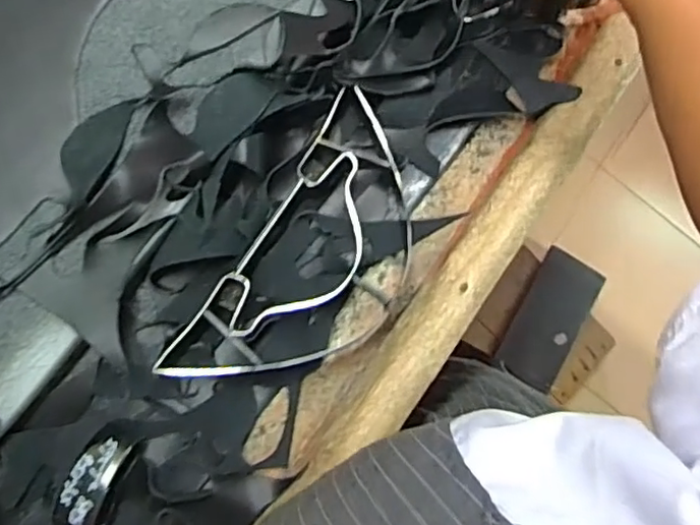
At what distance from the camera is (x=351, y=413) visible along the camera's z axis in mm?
488

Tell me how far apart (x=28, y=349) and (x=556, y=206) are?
1.457 m

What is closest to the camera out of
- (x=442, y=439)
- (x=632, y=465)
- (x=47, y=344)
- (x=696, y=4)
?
(x=632, y=465)

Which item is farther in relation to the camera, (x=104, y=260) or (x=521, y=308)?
(x=521, y=308)

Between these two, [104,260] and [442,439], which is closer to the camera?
[442,439]

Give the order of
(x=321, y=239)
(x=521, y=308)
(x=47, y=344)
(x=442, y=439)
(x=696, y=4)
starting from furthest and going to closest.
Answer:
(x=521, y=308) > (x=321, y=239) > (x=47, y=344) > (x=696, y=4) > (x=442, y=439)

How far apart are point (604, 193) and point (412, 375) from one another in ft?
4.281

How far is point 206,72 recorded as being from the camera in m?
0.492

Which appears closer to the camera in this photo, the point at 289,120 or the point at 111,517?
the point at 111,517

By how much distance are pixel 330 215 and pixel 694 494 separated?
0.357 meters

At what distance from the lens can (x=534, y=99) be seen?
55.2 centimetres

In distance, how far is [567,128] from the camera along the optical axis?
1.748 ft

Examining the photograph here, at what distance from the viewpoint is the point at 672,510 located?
8.43 inches

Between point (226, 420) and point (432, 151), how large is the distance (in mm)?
278

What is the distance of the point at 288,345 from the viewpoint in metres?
0.503

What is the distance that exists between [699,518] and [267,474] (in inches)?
13.38

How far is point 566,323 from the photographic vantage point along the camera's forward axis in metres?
1.519

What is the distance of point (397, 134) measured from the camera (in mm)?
540

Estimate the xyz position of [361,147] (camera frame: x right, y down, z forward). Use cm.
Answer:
(1.0, -9.9, 54.9)

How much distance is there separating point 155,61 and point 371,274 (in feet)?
0.793

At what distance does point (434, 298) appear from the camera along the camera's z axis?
510 mm

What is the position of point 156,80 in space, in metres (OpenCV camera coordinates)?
(-0.151, -0.141, 0.488)

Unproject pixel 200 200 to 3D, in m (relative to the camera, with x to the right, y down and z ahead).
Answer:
(-0.113, -0.047, 0.478)
